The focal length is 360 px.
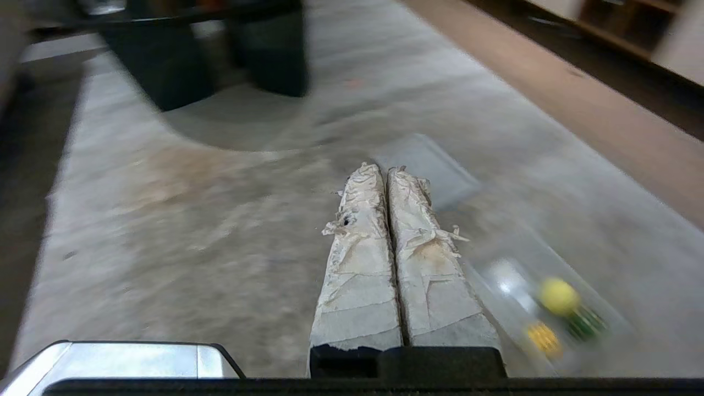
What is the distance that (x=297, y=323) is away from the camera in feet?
2.458

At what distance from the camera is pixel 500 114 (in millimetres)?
1184

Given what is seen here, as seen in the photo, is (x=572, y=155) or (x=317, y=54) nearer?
(x=572, y=155)

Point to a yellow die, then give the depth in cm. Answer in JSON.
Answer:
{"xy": [543, 336], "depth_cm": 65.0}

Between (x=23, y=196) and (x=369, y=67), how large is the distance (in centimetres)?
123.6

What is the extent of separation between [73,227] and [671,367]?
1.410 m

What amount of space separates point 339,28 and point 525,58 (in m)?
0.843

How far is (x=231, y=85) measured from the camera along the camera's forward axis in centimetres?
139.0

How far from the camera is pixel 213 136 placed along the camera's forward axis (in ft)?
3.891

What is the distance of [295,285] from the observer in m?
0.808

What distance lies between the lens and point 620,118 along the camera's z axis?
1.146m

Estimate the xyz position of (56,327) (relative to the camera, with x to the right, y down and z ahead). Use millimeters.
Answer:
(-655, 279, 770)

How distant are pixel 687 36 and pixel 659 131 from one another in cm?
28.1

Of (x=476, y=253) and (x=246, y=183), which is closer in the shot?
(x=476, y=253)

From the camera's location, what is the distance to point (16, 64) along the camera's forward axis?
127.2 centimetres

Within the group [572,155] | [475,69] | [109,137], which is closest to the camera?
[572,155]

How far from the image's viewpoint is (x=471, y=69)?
54.62 inches

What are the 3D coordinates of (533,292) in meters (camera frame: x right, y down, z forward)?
(0.387, 0.199, 0.764)
